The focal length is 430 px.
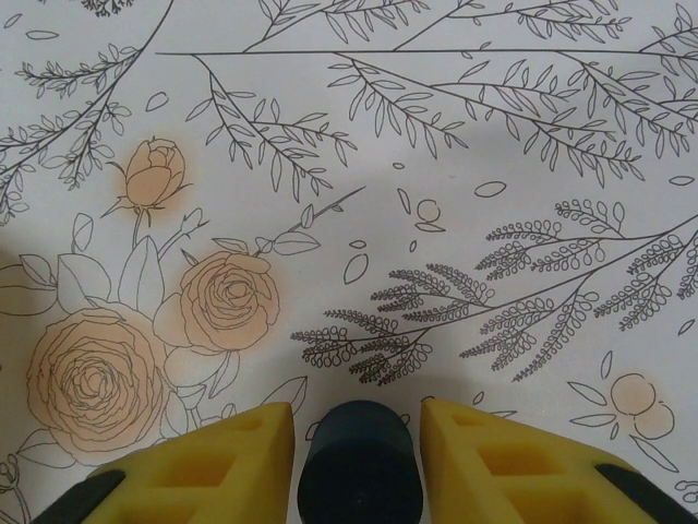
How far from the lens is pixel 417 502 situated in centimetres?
8.1

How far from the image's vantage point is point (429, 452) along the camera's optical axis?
88 mm

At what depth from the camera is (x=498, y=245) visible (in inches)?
4.23

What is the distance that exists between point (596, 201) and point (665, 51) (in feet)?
0.140

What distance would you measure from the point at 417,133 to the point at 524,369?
0.214ft

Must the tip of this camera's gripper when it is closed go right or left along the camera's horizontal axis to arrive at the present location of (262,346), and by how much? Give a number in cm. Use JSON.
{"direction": "left", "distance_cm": 2.4}

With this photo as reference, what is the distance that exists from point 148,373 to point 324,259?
0.181 feet

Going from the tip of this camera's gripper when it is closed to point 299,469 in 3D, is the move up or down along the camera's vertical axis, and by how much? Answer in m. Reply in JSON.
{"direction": "down", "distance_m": 0.017}

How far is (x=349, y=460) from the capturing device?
8.1 centimetres

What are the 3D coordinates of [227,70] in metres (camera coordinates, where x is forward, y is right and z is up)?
(0.114, -0.034, 0.051)

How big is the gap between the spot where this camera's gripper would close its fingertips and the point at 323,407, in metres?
0.017

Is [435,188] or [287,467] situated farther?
[435,188]

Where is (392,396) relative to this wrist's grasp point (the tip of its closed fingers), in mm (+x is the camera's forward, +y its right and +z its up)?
(14, 9, 2)

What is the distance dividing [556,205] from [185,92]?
102mm

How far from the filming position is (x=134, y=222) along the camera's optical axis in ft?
0.372

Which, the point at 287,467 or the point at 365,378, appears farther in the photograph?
the point at 365,378

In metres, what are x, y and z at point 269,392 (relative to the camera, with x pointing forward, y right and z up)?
(0.109, -0.021, -0.033)

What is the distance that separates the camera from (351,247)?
0.110m

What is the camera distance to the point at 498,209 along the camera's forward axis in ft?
0.354

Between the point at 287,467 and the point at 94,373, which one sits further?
the point at 94,373

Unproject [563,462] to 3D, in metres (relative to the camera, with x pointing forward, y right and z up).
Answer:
(0.065, 0.032, -0.031)

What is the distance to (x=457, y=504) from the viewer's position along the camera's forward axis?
0.221ft

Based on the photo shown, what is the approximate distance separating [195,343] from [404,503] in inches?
2.52

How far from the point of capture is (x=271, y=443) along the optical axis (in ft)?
0.241

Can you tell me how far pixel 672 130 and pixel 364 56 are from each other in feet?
0.264
